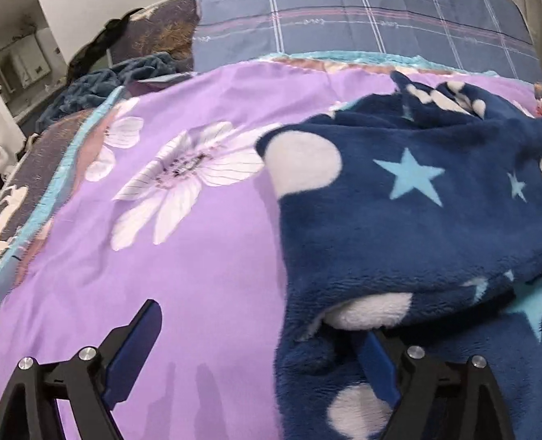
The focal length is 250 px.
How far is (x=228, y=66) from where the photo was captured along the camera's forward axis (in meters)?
0.49

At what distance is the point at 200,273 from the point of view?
0.17 m

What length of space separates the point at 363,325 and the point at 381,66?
0.70 m

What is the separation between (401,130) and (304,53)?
23.46 inches

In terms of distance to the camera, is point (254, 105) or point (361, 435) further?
point (254, 105)

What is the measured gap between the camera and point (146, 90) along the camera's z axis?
0.45m

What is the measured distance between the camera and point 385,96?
0.22 m

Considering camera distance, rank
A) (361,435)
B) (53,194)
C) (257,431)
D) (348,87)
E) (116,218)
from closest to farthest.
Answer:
(361,435)
(257,431)
(116,218)
(53,194)
(348,87)

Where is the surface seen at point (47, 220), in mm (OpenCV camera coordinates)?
(-363, -6, 289)

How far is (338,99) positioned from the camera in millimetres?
414

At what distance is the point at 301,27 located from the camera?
0.60 metres

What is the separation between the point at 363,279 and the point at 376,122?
16.5 centimetres

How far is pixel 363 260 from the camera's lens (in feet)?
0.32

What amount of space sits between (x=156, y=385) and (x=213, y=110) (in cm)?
42.4

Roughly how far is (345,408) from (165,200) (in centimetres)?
25.1

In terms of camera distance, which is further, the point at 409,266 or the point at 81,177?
the point at 81,177

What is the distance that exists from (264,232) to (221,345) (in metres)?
0.08

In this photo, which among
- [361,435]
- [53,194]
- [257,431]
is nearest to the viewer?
[361,435]

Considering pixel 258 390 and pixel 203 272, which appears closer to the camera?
pixel 258 390

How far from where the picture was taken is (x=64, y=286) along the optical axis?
20.2cm

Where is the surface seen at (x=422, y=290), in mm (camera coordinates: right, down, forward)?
(59, 26, 81)

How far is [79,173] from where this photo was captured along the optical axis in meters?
0.35

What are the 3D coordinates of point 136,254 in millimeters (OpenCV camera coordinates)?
(-124, 31, 206)
